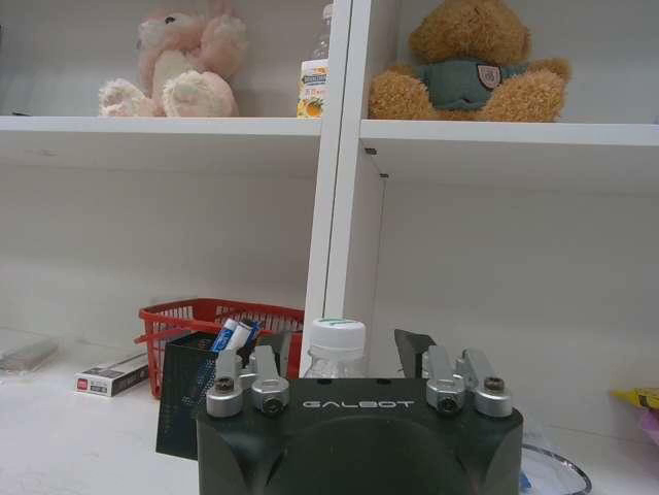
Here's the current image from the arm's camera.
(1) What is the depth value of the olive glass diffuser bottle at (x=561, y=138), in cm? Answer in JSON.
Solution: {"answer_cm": null}
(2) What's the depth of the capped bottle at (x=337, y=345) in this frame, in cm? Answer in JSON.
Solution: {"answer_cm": 22.3}
